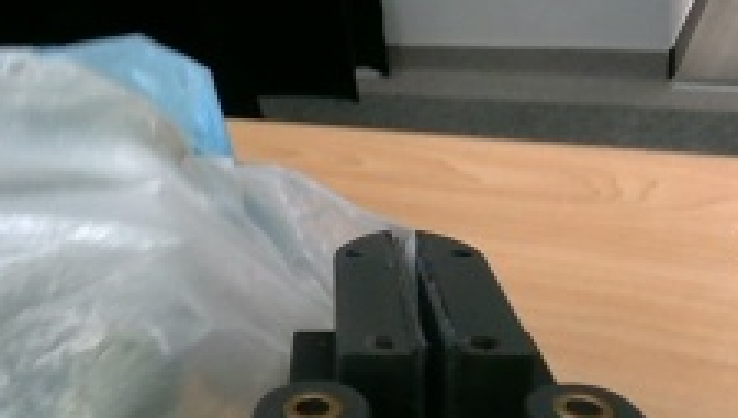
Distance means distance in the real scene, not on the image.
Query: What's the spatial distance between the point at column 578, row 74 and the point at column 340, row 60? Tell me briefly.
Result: About 58 cm, straight-line.
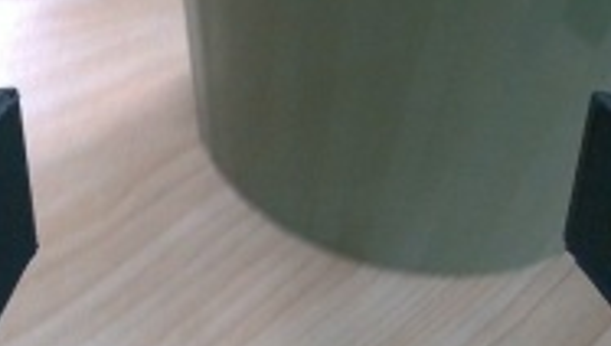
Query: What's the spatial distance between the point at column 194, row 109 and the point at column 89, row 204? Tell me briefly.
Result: About 6 cm, straight-line.
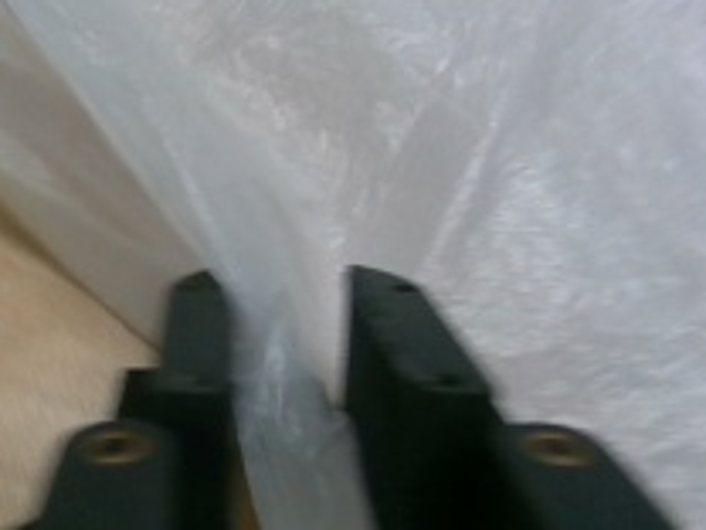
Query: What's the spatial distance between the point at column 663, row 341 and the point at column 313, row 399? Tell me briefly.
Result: About 6 cm, straight-line.
